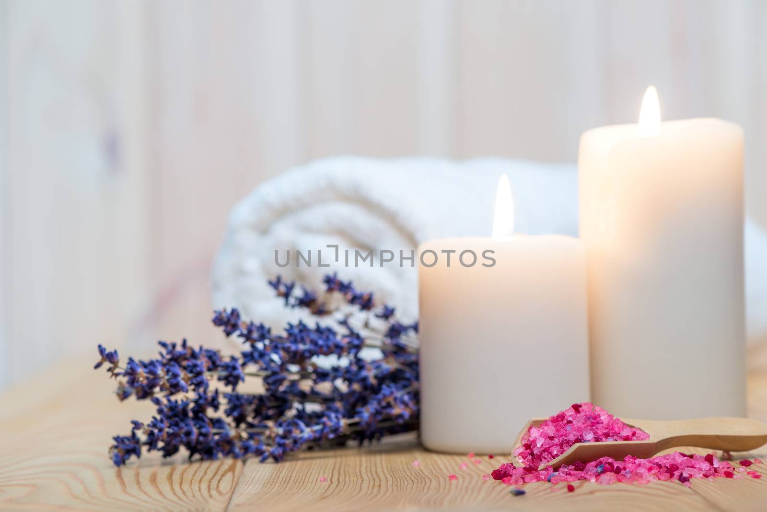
Input: For this image, determine the depth of pixel [363, 229]. Answer in a sentence.
Output: The scene depth at pixel [363, 229] is 62.2 cm.
Input: How much farther from the camera is the rolled white towel at [374, 221] than the burning candle at [666, 264]? Answer in a sentence.
Output: Along the optical axis, the rolled white towel at [374, 221] is offset behind the burning candle at [666, 264] by 14.3 cm.
Input: Is pixel [565, 214] nearer to the camera than pixel [270, 389], or the other way round? Answer in a sentence.
Output: Of pixel [270, 389] and pixel [565, 214], the lower depth value goes to pixel [270, 389].
